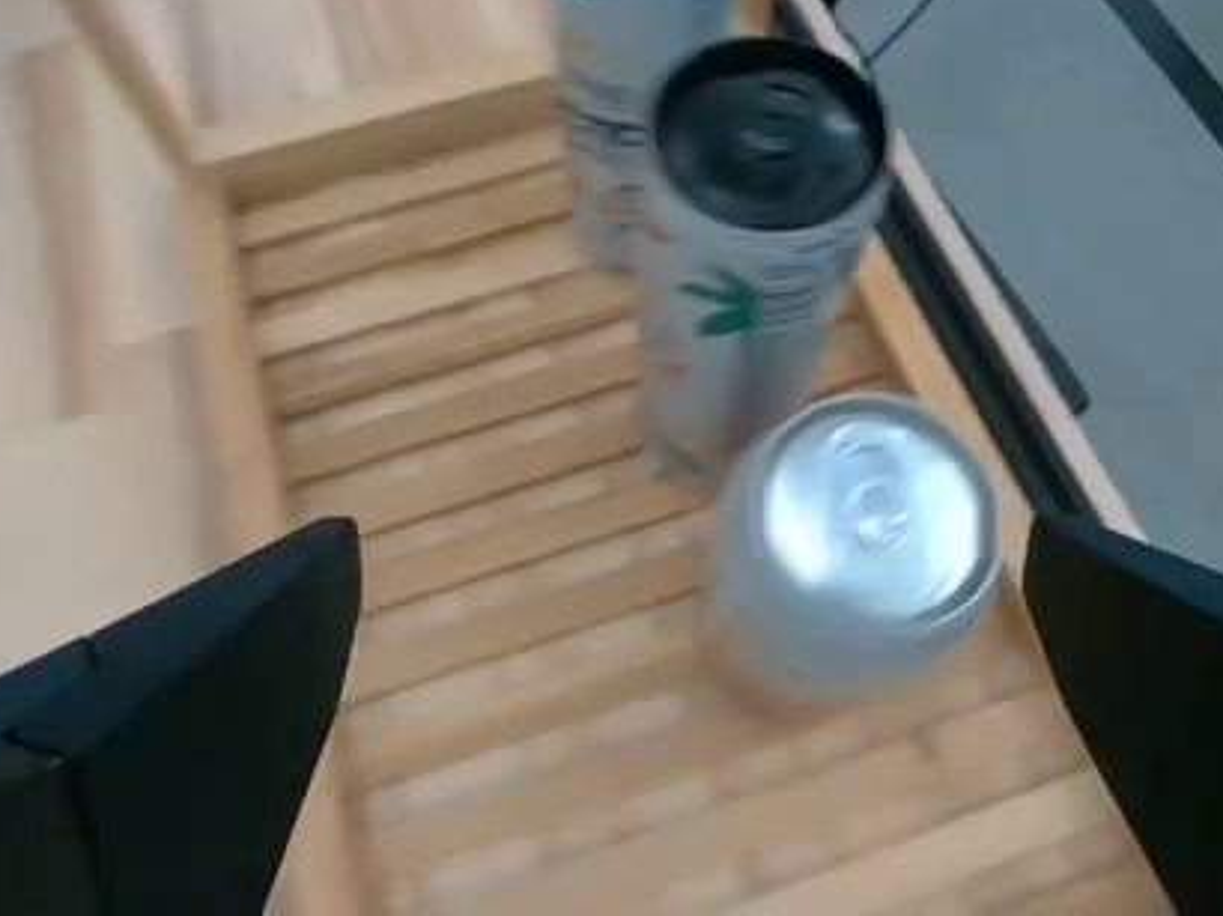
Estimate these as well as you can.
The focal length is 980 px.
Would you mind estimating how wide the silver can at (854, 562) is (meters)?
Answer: 0.062 m
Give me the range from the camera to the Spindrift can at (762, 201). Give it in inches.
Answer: 8.4 in
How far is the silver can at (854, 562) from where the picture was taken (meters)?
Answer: 0.205 m
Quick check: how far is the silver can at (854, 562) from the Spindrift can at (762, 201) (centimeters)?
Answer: 8.0 cm
